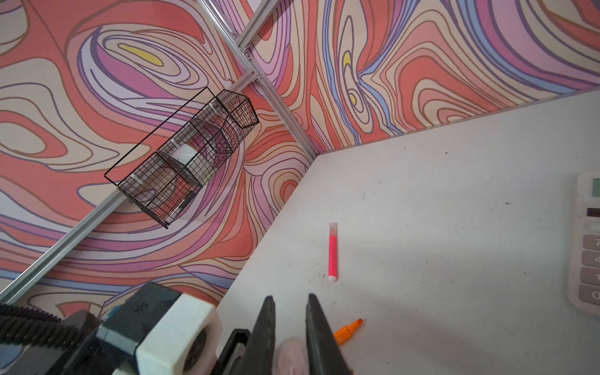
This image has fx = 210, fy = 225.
What's the range from the camera to the capped pink pen at x=332, y=252?
Answer: 436 mm
Let me know the depth of the spot at pixel x=351, y=171.
Answer: 614 mm
Distance, the pale pen cap at x=291, y=355 to the capped pink pen at x=332, y=252?
Answer: 393 mm
Compute the depth of the spot at pixel x=257, y=292 in camera coordinates.
Answer: 523 mm
The spot at pixel x=257, y=292 to the spot at pixel x=498, y=166, how far?
Answer: 537 mm
